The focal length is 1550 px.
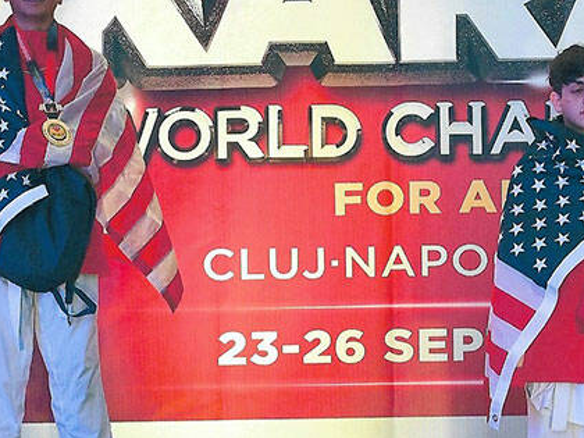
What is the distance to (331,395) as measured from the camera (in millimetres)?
5145

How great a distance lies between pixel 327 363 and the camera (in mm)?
5149

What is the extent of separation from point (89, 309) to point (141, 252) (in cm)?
23

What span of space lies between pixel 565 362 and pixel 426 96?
1677 mm

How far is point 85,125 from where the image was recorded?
12.8 ft

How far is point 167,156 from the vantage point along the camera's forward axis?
5.15m

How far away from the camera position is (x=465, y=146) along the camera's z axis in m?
5.16

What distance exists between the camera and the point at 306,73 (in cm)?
515

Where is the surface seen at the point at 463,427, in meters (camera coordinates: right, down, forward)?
(0.57, 0.70, 5.14)

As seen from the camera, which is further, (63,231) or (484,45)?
(484,45)

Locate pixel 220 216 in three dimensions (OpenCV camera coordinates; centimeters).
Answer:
(-24, -1, 516)

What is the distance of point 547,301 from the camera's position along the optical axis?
12.1 feet

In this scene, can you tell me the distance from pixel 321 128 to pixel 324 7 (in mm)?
398

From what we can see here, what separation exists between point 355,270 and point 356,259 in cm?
4

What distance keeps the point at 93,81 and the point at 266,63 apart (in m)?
1.28

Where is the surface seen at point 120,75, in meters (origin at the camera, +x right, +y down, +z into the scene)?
(-0.57, -0.47, 5.12)

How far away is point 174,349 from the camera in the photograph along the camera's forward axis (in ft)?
16.9

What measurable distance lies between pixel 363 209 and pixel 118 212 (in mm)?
1363

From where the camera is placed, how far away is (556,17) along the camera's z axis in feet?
16.9
